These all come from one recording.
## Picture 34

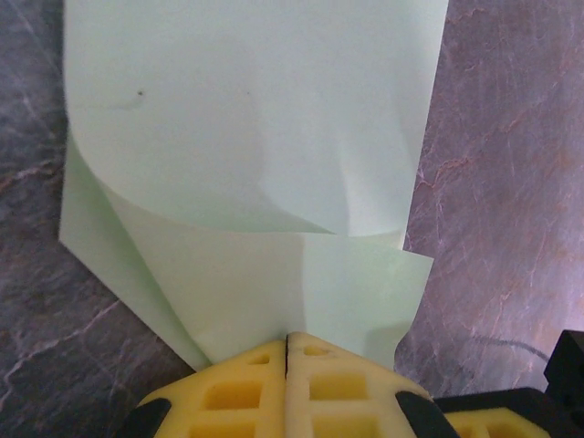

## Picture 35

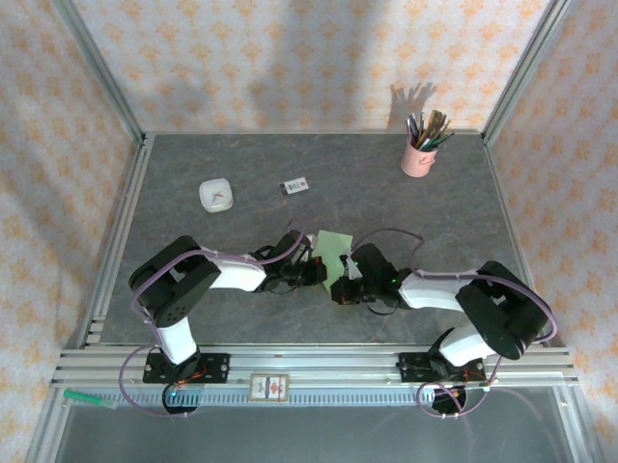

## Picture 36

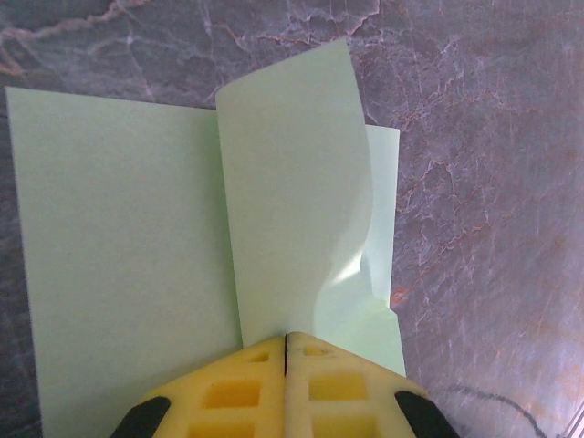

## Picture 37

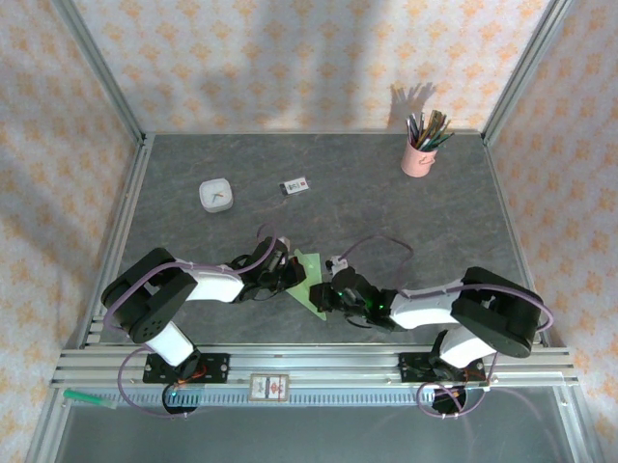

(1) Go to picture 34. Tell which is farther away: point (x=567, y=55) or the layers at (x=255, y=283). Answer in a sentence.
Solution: It's point (x=567, y=55).
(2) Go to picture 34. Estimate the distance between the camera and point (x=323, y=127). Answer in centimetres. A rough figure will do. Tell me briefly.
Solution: Looks like 10 cm.
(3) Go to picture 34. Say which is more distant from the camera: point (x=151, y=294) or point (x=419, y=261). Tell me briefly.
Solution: Probably point (x=419, y=261).
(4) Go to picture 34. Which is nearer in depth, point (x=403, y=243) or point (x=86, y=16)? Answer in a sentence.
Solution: That's point (x=86, y=16).
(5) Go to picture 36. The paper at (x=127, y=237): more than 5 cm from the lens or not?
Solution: yep
